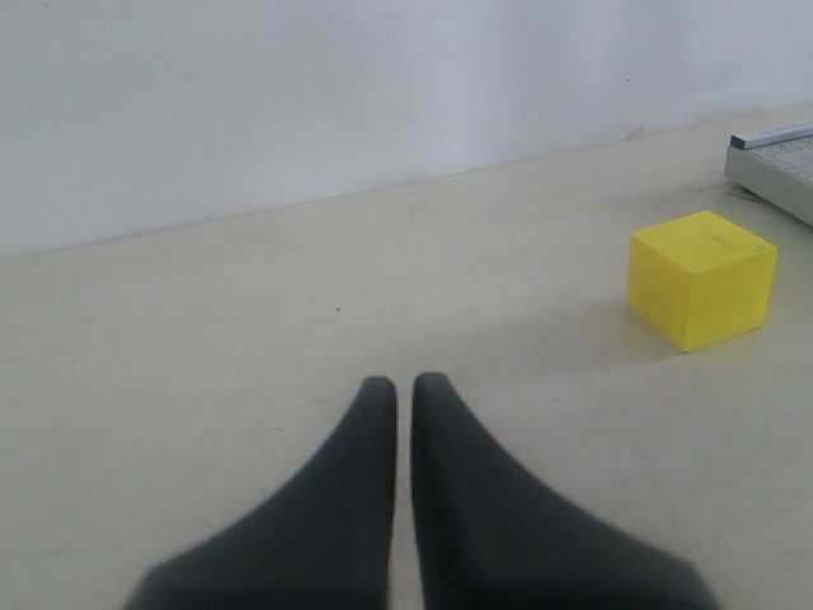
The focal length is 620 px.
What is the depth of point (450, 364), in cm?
41.1
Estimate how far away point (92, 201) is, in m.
0.622
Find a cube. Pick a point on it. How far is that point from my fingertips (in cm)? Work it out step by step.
Where the fingertips would meet: at (412, 443), depth ≈ 12.0 cm
Cube: at (701, 272), depth ≈ 37.1 cm
Ahead = object depth − fingertip depth = 37.1 − 12.0 = 25.1 cm
Right of the fingertips ≈ 17.4 cm
Down from the fingertips ≈ -3.4 cm
Total distance = √(ahead² + right² + down²) = √(25.1² + 17.4² + (-3.4)²) = 30.7 cm
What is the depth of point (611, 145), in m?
0.693
